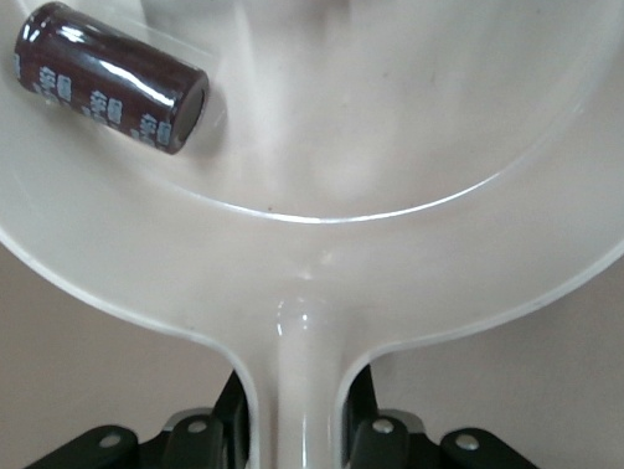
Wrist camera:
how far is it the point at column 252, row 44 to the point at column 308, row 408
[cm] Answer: Roughly 11.4 centimeters.
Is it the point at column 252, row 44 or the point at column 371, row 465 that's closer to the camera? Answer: Closer: the point at column 371, row 465
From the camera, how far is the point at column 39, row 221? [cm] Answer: 13.7 centimeters.
